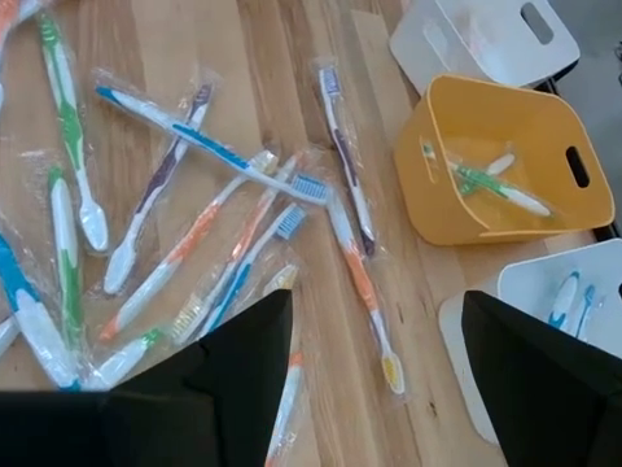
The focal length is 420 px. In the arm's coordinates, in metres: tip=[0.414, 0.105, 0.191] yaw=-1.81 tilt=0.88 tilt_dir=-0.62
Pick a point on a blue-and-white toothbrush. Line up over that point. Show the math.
Blue-and-white toothbrush: pixel (40, 331)
Spot straight below the gripper: (230, 382)
Error right in the image ≈ -0.109 m
Error up in the image ≈ 0.019 m
Image right, in the arm's axes = (cos(yaw), sin(yaw)) = (cos(-1.81), sin(-1.81)) = (-0.237, -0.972)
Image up, in the arm's axes = (-sin(yaw), cos(yaw)) = (0.972, -0.237)
Move = error right * image right + error up * image up = -0.109 * (-0.237, -0.972) + 0.019 * (0.972, -0.237) = (0.044, 0.101) m
Goal = tip + move = (0.414, 0.105) + (0.044, 0.101) = (0.458, 0.206) m
Length of the move = sqrt(0.044^2 + 0.101^2) = 0.110 m
Already lined up (within 0.02 m)? 0.110 >= 0.02, so no
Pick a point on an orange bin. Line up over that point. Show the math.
Orange bin: pixel (474, 118)
Spot straight below the gripper: (230, 382)
Error right in the image ≈ 0.211 m
Error up in the image ≈ 0.259 m
Image right, in the arm's axes = (cos(yaw), sin(yaw)) = (cos(-1.81), sin(-1.81)) = (-0.237, -0.972)
Image up, in the arm's axes = (-sin(yaw), cos(yaw)) = (0.972, -0.237)
Move = error right * image right + error up * image up = 0.211 * (-0.237, -0.972) + 0.259 * (0.972, -0.237) = (0.202, -0.266) m
Goal = tip + move = (0.414, 0.105) + (0.202, -0.266) = (0.616, -0.161) m
Length of the move = sqrt(0.202^2 + (-0.266)^2) = 0.334 m
Already lined up (within 0.02 m)? 0.334 >= 0.02, so no
